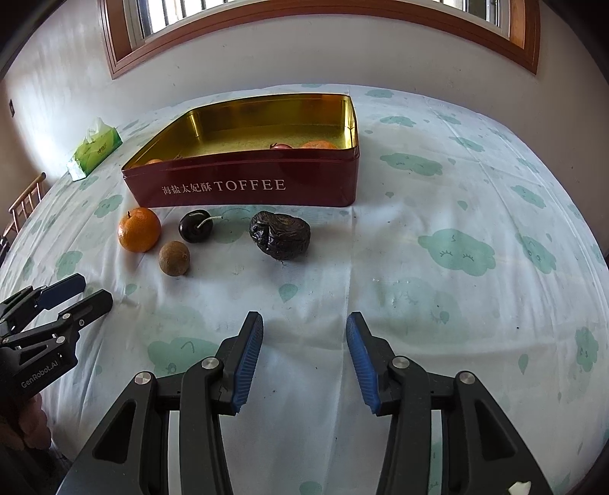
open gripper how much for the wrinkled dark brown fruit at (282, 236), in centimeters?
3.8
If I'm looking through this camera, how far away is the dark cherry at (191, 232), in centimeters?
15.9
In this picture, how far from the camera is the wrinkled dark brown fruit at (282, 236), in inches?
5.3
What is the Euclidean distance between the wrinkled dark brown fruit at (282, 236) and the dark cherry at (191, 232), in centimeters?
7.5
